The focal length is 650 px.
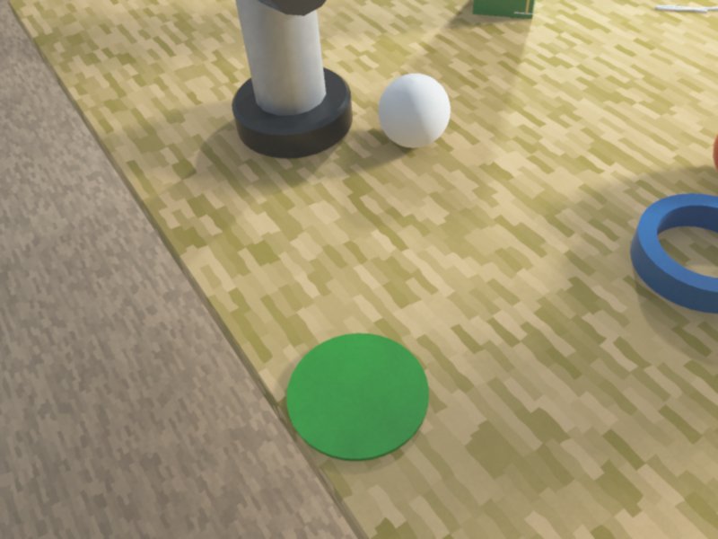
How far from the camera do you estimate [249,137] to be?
62.0 cm

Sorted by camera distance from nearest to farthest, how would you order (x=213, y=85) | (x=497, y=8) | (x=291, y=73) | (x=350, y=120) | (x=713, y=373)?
1. (x=713, y=373)
2. (x=291, y=73)
3. (x=350, y=120)
4. (x=213, y=85)
5. (x=497, y=8)

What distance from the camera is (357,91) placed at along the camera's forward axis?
69.2 cm

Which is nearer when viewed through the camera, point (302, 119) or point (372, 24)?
point (302, 119)

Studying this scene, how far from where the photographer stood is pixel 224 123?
668mm

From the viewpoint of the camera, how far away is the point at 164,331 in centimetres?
138.6

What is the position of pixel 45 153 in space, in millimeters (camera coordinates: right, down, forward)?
(-871, -323, 1815)

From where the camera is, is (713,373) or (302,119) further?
(302,119)

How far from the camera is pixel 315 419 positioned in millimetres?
438

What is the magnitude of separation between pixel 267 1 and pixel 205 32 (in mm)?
316

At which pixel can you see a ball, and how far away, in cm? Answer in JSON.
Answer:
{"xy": [414, 110], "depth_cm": 57.5}

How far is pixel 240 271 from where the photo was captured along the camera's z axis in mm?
534

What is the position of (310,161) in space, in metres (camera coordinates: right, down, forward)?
(-0.046, -0.103, 0.621)

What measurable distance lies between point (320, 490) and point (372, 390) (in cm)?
75.6

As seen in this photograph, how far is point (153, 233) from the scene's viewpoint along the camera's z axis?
1.582 meters

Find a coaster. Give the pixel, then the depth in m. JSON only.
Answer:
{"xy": [357, 397], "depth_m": 0.447}

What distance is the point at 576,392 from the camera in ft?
1.458

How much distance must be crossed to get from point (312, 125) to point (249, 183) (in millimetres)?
79

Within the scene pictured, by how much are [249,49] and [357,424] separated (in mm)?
343
